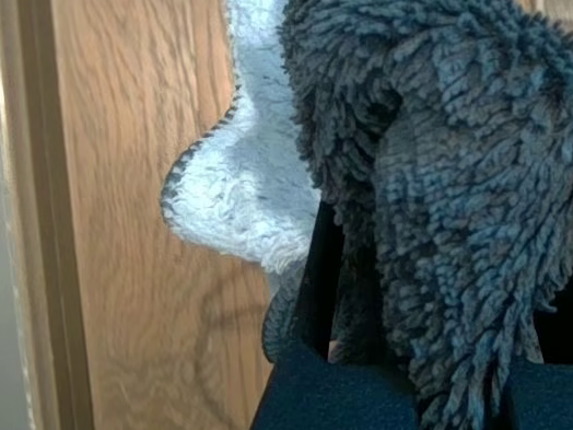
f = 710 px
- point (x=161, y=356) z-depth: 654 mm
- point (x=41, y=100) to point (x=89, y=345) straight line: 219 mm
- spatial distance point (x=177, y=73) to point (x=148, y=426): 314 mm
- point (x=177, y=73) distance from viewpoint: 610 mm
- measured depth of point (x=148, y=426): 667 mm
